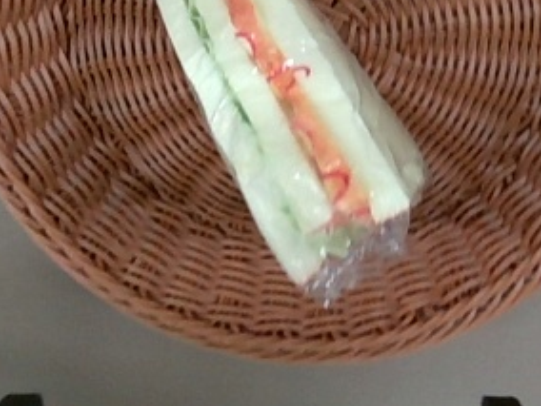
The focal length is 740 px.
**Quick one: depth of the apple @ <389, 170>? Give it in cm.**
I don't see an apple.

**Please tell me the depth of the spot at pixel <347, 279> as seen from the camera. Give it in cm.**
24.3 centimeters

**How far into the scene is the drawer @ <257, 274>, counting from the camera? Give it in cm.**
I can't spot any drawer.

